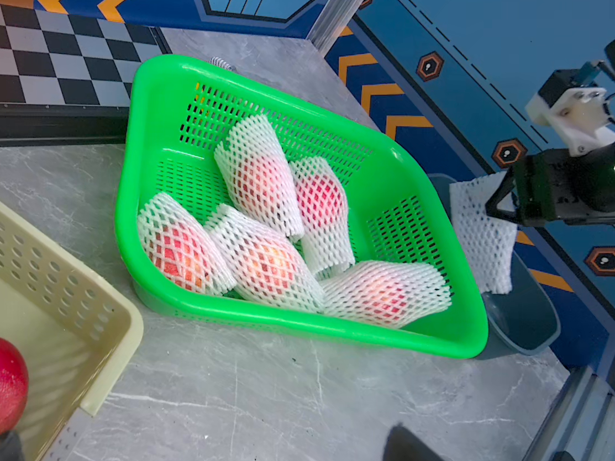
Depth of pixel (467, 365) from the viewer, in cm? ~54.0 centimeters.
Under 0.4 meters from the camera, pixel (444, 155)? No.
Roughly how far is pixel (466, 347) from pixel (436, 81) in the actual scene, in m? ~0.526 meters.
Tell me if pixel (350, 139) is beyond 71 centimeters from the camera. No.
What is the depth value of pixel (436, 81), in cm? ~76.3 centimeters.
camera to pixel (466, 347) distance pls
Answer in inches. ~14.9 inches.
